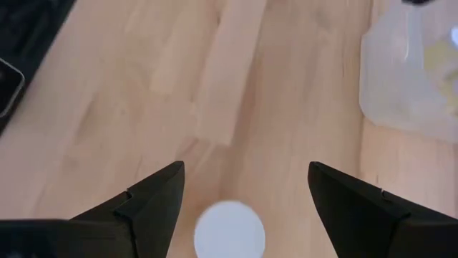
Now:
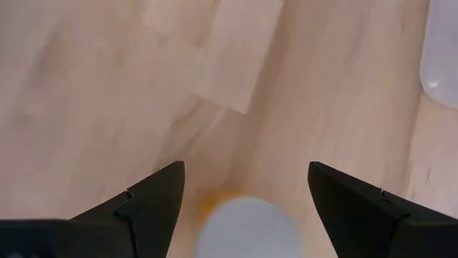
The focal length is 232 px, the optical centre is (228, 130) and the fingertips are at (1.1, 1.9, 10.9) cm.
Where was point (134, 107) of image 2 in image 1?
[148, 148]
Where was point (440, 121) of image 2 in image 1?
[381, 139]
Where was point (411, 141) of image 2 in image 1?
[359, 156]
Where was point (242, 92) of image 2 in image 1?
[226, 130]
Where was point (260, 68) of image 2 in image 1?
[238, 110]
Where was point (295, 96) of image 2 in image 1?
[267, 129]
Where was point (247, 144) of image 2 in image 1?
[232, 169]
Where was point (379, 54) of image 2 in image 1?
[327, 91]
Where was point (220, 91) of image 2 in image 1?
[209, 131]
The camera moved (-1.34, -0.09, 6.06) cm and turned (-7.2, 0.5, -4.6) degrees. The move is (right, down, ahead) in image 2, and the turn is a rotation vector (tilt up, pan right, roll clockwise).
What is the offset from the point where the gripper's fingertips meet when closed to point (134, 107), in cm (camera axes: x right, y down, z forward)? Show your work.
Same point in image 1: (148, 148)
Lens distortion: small
Without the rotation = (148, 148) rotated by (7.2, -0.5, 4.6) degrees = (146, 112)
Disparity in x = 146 - 134 = 12 px
Pixels from centre = 146 - 228 = -82 px
Depth = (focal length * move right - pixels from centre * move ahead) / disparity = (232 * (-1.34) - (-82) * 6.06) / 12 = (-310.88 - (-496.92)) / 12 = 186.04 / 12 = 15.5 cm
Right of the camera = (x - centre x) * depth / focal length = (134 - 228) * 15.5 / 232 = -6.3 cm
Down from the camera = (y - centre y) * depth / focal length = (107 - 130) * 15.5 / 232 = -1.5 cm
Offset = (right, down, depth) - fingertips = (-6.3, -1.5, 15.5) - (1.1, 1.9, 10.9) = (-7.4, -3.4, 4.6) cm
If I closed now, would that point be between the fingertips? no
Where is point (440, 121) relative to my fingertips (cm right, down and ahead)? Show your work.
Same point in image 1: (381, 139)
Lens distortion: small
Without the rotation = (381, 139) rotated by (7.2, -0.5, 4.6) degrees = (378, 122)
Disparity in x = 378 - 440 = -62 px
Pixels from centre = 378 - 228 = 150 px
Depth = (focal length * move right - pixels from centre * move ahead) / disparity = (232 * (-1.34) - 150 * 6.06) / (-62) = (-310.88 - 909) / (-62) = -1219.88 / (-62) = 19.7 cm
Right of the camera ≈ 18.3 cm
Down from the camera ≈ -0.8 cm
Offset = (right, down, depth) - fingertips = (18.3, -0.8, 19.7) - (1.1, 1.9, 10.9) = (17.2, -2.7, 8.8) cm
If I closed now, would that point be between the fingertips? no
